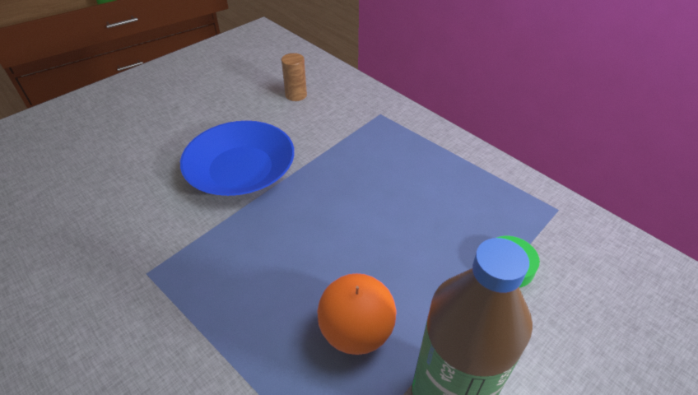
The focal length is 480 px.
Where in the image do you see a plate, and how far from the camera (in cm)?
[237, 158], 64.7 cm

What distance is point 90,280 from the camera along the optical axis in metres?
0.517

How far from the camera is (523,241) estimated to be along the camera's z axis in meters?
0.528

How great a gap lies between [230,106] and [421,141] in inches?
11.72

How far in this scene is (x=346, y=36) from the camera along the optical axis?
8.911ft

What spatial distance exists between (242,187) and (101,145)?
0.230 metres

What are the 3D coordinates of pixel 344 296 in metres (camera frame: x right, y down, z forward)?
(-0.004, 0.088, 0.425)

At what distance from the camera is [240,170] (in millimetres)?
630

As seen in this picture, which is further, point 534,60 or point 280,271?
point 534,60

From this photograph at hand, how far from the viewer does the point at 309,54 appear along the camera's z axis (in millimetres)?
843

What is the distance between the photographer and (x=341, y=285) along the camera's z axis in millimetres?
434

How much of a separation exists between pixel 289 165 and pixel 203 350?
24.7cm

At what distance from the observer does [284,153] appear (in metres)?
0.636

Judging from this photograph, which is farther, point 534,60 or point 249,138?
point 534,60

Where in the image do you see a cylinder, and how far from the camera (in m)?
[294, 76], 0.713 m

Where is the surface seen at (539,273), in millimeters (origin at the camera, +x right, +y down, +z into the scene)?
(208, 83, 522)

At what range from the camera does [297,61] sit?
70.4 centimetres

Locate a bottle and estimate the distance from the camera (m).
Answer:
(476, 326), 0.294 m

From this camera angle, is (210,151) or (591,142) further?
(591,142)

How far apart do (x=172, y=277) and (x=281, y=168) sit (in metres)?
0.190
